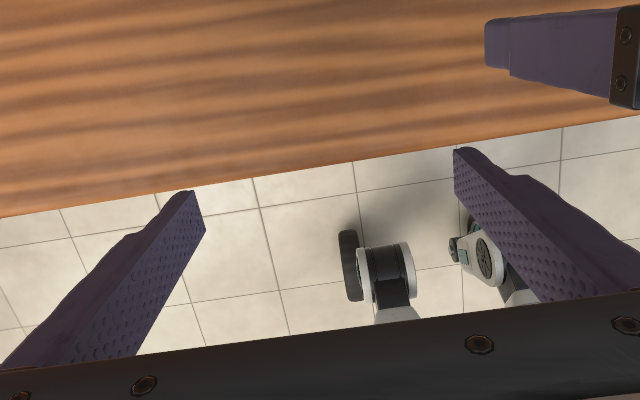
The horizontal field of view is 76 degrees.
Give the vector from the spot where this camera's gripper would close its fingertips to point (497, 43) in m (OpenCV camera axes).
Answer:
(0.089, -0.076, 0.003)

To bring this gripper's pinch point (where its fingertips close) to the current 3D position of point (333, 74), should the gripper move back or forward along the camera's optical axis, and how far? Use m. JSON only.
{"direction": "forward", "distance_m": 0.107}

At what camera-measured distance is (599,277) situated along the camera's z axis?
96mm

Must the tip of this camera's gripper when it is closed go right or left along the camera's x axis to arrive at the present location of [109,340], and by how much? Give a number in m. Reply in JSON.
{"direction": "left", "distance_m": 0.065}

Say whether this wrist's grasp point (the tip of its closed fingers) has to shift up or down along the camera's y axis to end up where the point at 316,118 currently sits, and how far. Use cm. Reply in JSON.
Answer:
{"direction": "up", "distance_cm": 6.1}

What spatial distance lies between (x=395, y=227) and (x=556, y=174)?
0.50 metres

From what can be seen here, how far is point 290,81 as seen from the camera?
0.32 meters

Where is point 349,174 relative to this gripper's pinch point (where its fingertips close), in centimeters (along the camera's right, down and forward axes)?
(8.5, -7.1, 100.5)

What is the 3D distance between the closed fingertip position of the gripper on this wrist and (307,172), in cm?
100.6

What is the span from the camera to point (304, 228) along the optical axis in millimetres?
1279

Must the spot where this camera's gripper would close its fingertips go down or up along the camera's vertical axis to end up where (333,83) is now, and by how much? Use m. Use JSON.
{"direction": "up", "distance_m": 0.086}

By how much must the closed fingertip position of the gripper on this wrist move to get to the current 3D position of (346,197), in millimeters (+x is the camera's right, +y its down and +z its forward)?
(78, -3, 1032)

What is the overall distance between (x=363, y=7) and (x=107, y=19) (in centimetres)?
18.6

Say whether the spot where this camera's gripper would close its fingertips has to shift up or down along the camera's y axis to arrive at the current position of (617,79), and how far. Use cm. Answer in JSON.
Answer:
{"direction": "up", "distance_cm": 3.1}

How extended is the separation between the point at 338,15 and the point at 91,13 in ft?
0.59

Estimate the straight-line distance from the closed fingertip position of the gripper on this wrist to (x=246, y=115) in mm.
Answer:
147

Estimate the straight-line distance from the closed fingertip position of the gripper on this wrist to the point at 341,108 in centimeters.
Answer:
13.5

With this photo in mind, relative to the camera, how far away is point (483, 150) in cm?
118.8

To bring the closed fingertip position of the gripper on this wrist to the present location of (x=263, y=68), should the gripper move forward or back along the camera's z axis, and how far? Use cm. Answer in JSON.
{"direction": "forward", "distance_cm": 10.5}

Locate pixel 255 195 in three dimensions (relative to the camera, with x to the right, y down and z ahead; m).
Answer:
(-0.194, -0.014, 1.237)
